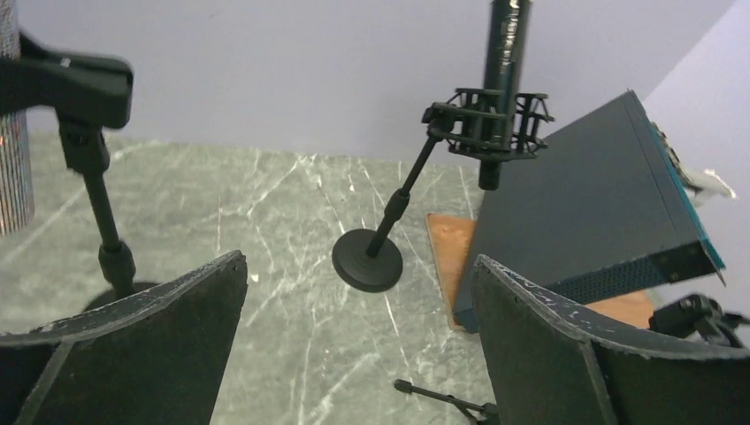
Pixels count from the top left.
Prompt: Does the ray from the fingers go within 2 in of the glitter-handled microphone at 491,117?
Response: No

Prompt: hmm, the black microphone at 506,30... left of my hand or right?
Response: Right

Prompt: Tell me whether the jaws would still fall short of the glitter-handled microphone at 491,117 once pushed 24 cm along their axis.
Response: No

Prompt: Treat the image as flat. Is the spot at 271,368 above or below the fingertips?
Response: Below

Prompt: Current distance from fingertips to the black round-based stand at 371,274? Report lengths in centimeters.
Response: 40.9 cm

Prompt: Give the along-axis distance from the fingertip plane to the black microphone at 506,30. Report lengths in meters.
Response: 0.249 m

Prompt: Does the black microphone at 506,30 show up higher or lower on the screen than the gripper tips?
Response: Higher

